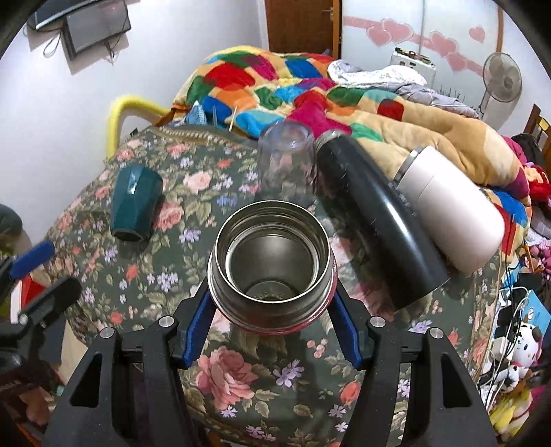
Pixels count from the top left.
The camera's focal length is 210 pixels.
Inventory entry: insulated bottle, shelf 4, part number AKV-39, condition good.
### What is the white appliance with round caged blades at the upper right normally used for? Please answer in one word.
Cooling

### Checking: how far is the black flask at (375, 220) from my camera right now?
16.9 cm

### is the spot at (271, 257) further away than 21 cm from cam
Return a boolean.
false

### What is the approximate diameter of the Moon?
About 3,475 kilometres

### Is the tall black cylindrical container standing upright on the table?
No, it is lying on its side.

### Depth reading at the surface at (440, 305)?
16.3 cm

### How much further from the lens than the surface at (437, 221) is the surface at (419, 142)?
24.2 cm

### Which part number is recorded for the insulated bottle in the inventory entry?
Part number AKV-39

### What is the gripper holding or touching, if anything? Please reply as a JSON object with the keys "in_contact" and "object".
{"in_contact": true, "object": "round metal-lined cup"}

